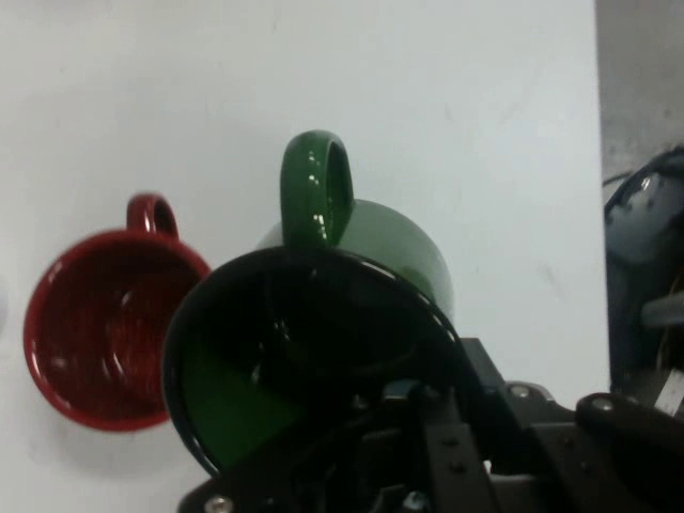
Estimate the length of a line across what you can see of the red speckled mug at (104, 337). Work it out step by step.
Real size ≈ 12.2 cm
Endpoints: (80, 422), (145, 193)
Apparent size = √((145 − 80)² + (422 − 193)²) = 238 px
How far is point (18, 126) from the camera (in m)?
0.44
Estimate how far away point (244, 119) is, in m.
0.43
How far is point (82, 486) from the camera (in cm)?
40.1
